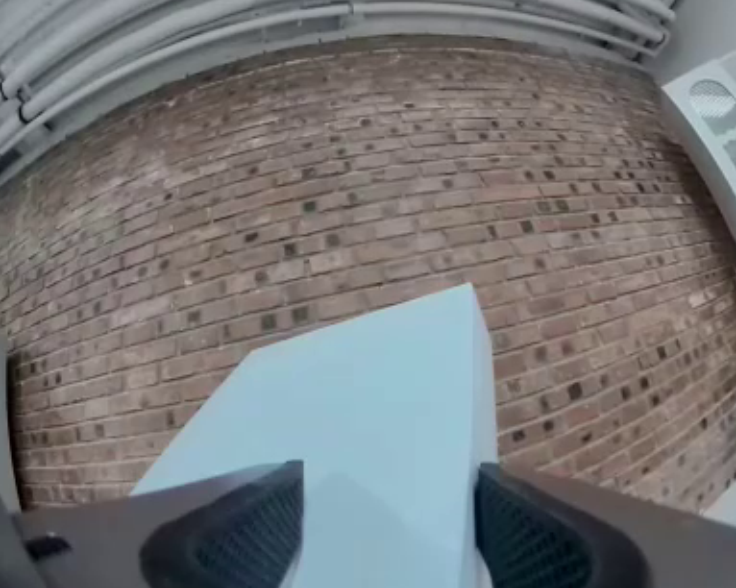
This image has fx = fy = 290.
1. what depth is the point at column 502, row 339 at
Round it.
0.67 meters
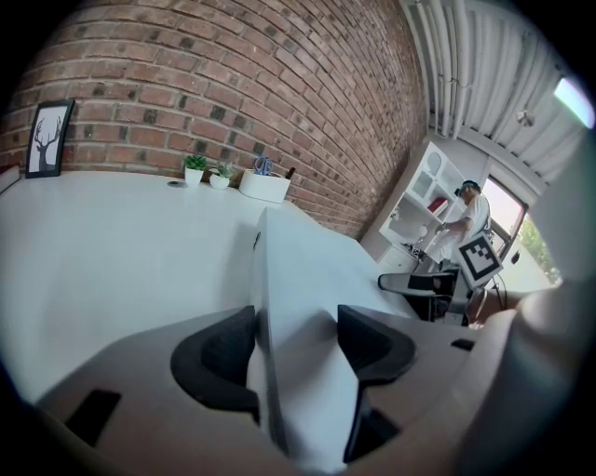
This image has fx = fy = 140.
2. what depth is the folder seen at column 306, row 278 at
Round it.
0.12 meters
